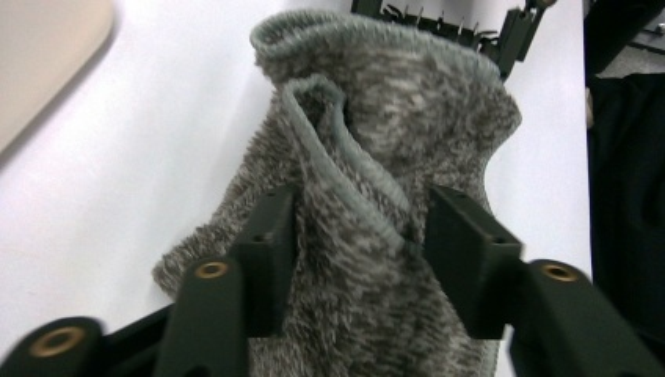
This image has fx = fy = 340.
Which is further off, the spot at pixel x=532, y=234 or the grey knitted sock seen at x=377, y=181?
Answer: The spot at pixel x=532, y=234
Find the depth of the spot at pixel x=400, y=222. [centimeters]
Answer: 11.1 cm
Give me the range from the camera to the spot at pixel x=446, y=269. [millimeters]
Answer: 89 mm
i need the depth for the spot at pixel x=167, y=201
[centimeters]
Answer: 17.4 cm
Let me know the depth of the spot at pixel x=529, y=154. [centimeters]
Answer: 19.6 cm
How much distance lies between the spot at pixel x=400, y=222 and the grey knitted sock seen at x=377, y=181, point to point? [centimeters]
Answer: 1.5 cm
